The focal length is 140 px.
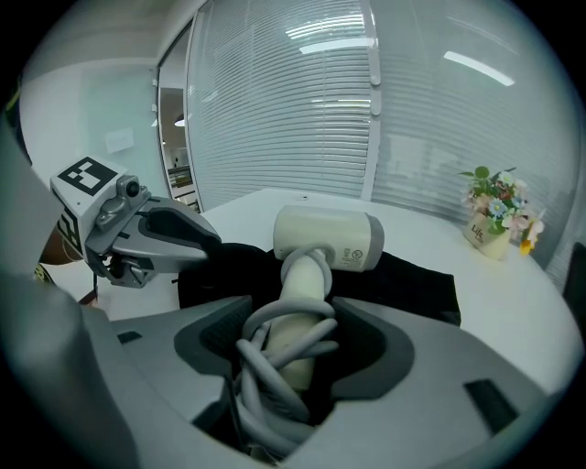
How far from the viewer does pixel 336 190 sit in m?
0.475

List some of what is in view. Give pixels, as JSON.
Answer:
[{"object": "wound cord", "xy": [270, 371]}, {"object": "flower pot", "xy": [482, 231]}]

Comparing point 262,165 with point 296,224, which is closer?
point 296,224

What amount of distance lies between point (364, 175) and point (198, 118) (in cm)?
100.5

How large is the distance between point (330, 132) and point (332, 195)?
0.221 m

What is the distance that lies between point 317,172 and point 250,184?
1.136 feet

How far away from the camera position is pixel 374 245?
11.5 centimetres

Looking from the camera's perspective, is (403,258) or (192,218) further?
(403,258)

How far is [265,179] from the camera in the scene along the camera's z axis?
59.5 cm

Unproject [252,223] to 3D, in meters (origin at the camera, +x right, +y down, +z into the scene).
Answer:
(-0.093, -0.021, 0.297)

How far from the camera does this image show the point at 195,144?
0.711m

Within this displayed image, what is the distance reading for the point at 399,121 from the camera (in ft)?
0.911

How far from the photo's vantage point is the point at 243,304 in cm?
8.0

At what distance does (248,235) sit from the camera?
0.825 ft

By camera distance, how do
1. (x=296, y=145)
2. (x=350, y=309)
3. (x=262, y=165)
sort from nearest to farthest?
1. (x=350, y=309)
2. (x=296, y=145)
3. (x=262, y=165)

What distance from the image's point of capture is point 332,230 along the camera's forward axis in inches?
4.39

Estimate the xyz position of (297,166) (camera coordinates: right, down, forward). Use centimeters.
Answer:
(1.0, -25.6, 50.3)

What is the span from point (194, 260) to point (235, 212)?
0.254 metres
